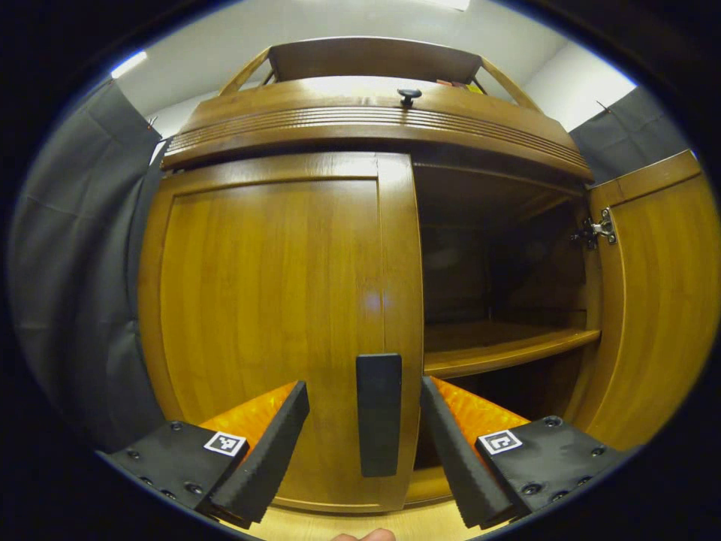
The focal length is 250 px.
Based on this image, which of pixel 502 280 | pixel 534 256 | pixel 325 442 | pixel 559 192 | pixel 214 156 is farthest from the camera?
pixel 502 280

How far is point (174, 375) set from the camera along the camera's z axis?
169 mm

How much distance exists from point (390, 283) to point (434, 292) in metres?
0.397

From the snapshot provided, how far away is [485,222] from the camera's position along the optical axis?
0.472m

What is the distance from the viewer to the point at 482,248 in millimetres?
566

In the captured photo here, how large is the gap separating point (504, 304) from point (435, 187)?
0.375m

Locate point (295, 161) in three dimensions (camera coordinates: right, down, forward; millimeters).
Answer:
(-63, -120, 205)

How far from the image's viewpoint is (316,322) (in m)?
0.188

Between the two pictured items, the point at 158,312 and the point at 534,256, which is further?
the point at 534,256

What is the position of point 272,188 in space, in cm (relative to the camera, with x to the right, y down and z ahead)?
(-8.2, -8.7, 20.0)

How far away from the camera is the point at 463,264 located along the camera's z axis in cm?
56.3

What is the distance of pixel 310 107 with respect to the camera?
8.19 inches

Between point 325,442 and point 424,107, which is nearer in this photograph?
point 325,442

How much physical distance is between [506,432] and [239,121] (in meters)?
0.367

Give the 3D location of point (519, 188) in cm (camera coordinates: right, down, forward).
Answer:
(21.4, -12.7, 25.5)

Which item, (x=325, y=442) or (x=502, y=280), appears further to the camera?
(x=502, y=280)

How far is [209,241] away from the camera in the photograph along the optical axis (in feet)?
0.624

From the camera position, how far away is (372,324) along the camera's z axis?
0.189 m

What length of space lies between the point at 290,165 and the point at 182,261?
0.148 m

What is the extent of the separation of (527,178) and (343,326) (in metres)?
0.293

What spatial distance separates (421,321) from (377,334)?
39 millimetres

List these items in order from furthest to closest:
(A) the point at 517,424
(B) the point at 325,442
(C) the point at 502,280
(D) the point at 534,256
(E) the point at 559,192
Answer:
1. (C) the point at 502,280
2. (D) the point at 534,256
3. (E) the point at 559,192
4. (B) the point at 325,442
5. (A) the point at 517,424

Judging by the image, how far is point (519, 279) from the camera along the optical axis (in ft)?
1.399
